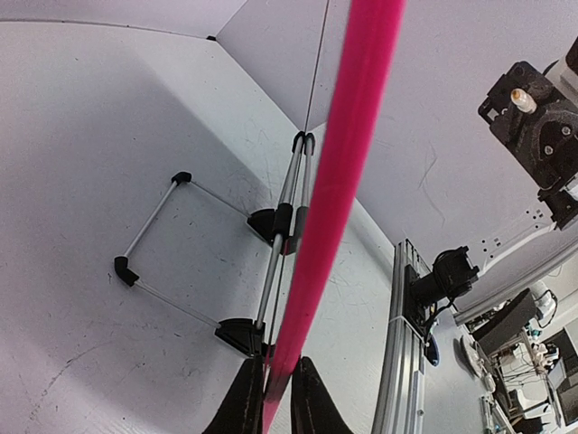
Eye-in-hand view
From where the picture was taken, pixel <525, 229> is about 46.4 centimeters away.
Along the camera's viewing axis, pixel <81, 113> is 27.7 centimeters out.
Comparing how far pixel <127, 23> and pixel <257, 63> are from the camera, the nearer is pixel <127, 23>.
Between pixel <515, 153> and pixel <368, 209>, the more distant from the lens is pixel <368, 209>.
The camera is separated from pixel <126, 306> by 20.9 centimeters.
